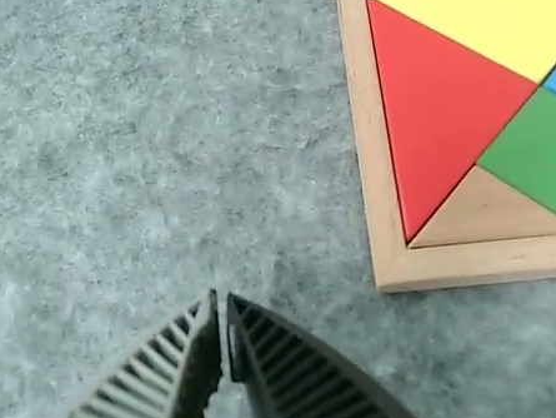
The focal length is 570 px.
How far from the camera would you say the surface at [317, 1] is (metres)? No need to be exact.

0.20 m.

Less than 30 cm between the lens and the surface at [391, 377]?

Yep.

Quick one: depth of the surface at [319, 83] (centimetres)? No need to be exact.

19 cm.

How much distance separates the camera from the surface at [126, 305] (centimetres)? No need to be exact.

17 cm.

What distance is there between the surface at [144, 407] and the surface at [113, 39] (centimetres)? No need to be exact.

15 cm.

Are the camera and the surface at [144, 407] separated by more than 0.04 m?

Yep.

